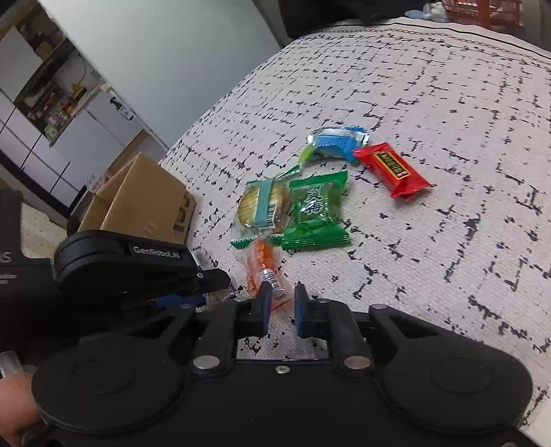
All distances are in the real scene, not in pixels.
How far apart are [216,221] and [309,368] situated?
0.243 metres

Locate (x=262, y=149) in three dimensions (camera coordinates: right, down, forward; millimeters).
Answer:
(-24, -96, 307)

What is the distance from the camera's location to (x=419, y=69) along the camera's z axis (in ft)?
0.811

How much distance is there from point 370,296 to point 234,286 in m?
0.117

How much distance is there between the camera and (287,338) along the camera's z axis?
0.542 feet

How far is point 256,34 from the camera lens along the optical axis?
1229 mm

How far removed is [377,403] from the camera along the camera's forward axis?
42 mm

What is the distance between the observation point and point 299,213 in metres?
0.196

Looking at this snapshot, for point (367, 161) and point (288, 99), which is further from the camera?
point (288, 99)

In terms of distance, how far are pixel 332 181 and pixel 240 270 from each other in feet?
0.359

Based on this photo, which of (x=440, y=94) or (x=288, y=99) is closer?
(x=440, y=94)

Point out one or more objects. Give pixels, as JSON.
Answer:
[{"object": "clear-and-orange snack packet", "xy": [263, 266]}]

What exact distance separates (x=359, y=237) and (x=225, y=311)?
0.123 m

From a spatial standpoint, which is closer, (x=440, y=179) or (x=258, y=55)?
(x=440, y=179)

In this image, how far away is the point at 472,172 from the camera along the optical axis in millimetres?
155

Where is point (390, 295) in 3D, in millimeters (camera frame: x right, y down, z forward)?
(67, 43, 146)

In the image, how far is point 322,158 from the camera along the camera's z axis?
0.248 metres

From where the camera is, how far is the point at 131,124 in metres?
2.075
